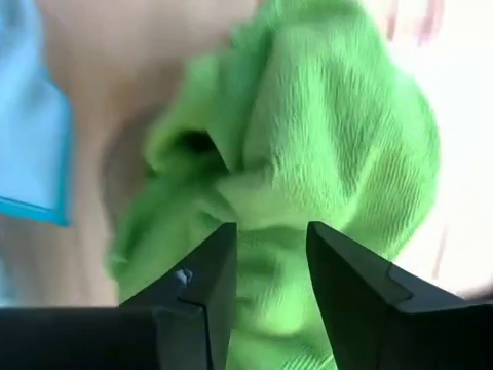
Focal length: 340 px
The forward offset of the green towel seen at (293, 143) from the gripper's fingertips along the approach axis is 29 millimeters.
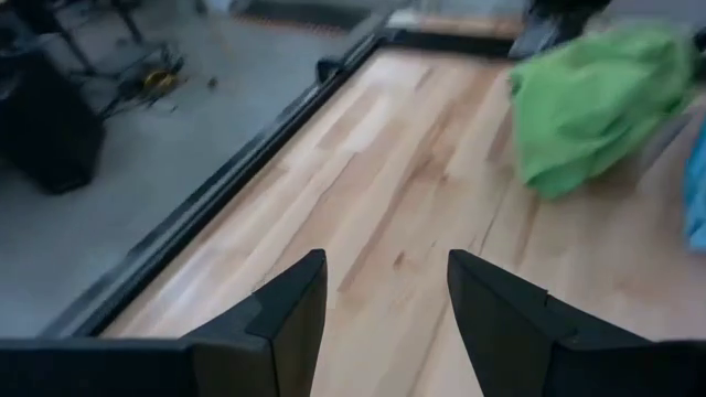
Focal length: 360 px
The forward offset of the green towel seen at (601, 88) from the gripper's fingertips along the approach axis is 294 millimeters.
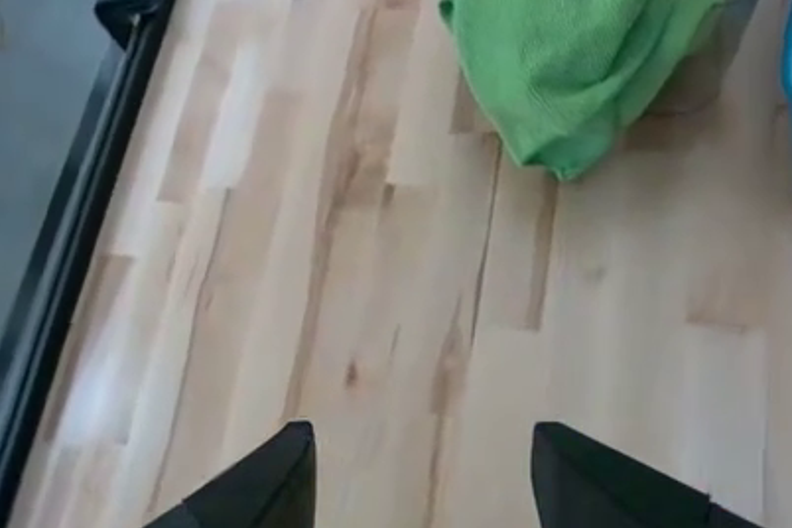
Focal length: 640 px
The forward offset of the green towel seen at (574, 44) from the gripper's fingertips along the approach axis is 279 millimeters.
